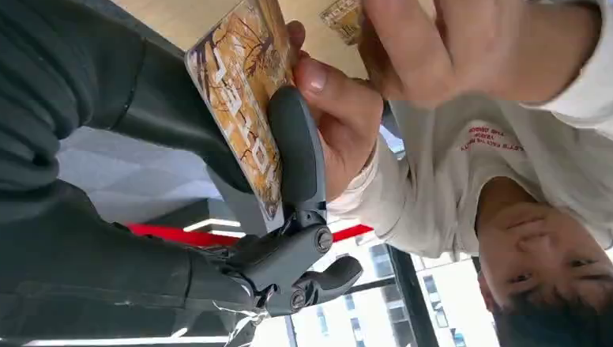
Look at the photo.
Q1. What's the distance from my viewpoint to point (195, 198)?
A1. The camera is 3.34 metres from point (195, 198).

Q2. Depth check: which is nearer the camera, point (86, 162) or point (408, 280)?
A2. Point (86, 162), by the look of it.

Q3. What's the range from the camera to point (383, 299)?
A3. It's roughly 3.71 metres from the lens.

